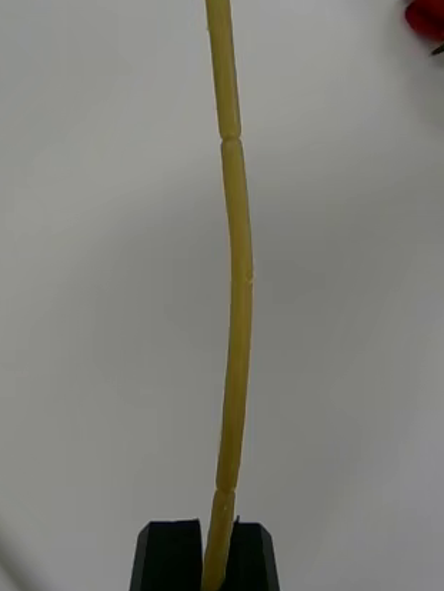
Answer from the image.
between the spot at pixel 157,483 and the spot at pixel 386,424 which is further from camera The farther one is the spot at pixel 386,424.
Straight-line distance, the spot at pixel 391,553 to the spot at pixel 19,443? Just about 11 inches.
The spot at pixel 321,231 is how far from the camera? Roughly 17 inches from the viewpoint.
